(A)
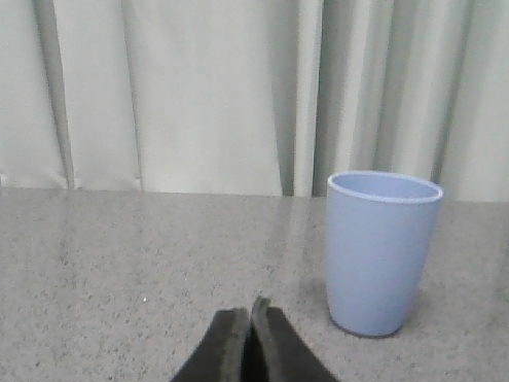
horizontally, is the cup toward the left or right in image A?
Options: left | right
right
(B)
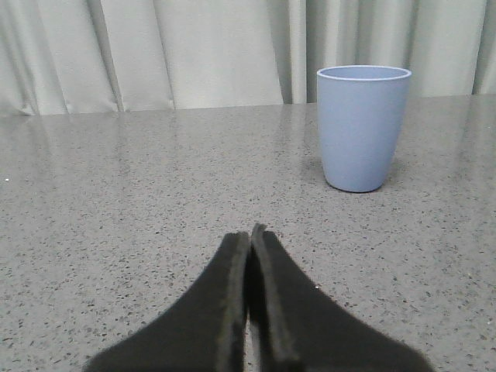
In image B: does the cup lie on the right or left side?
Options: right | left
right
